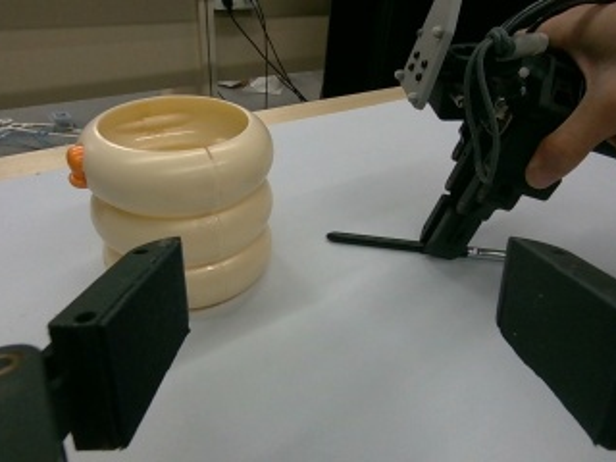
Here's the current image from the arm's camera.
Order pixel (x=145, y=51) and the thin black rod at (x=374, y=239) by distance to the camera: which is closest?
thin black rod at (x=374, y=239)
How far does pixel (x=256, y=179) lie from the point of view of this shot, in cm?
22.0
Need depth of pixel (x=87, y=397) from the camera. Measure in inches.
2.6
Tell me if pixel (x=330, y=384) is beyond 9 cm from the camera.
Yes.
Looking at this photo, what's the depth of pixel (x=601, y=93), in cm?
20.0
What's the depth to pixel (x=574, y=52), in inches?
8.4
